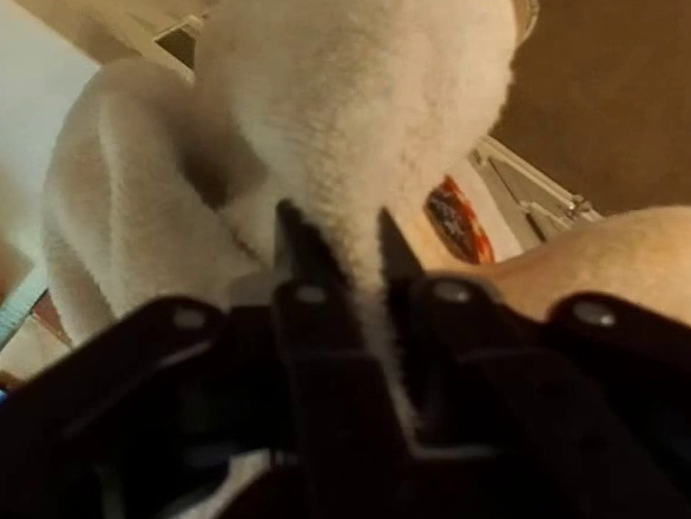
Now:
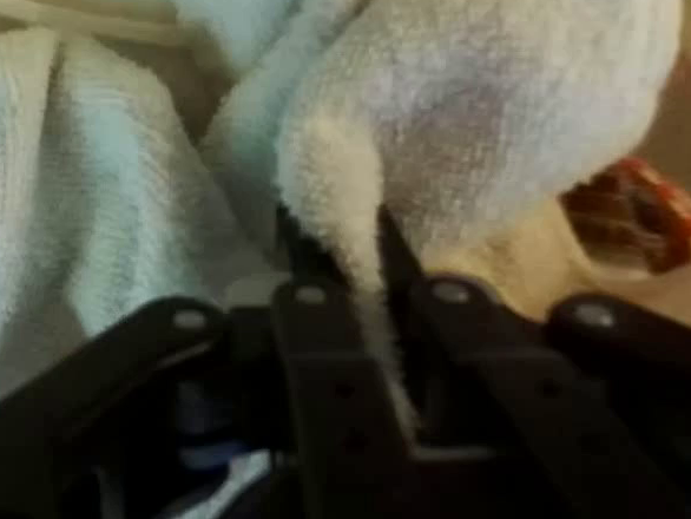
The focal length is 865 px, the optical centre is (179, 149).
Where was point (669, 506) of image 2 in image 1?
on the gripper
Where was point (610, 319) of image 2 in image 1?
on the gripper
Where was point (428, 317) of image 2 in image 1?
on the gripper
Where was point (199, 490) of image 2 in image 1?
on the gripper
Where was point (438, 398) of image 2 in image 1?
on the gripper
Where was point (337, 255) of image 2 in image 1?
on the gripper
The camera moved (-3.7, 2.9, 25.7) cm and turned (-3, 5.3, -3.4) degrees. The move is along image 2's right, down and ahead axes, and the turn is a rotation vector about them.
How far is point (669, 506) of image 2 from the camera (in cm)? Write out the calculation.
Match in image 1: it moves with the camera, so can't triangulate
Estimated depth ≈ 7.7 cm
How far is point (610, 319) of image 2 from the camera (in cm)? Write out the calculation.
Match in image 1: it moves with the camera, so can't triangulate
Estimated depth ≈ 11.8 cm
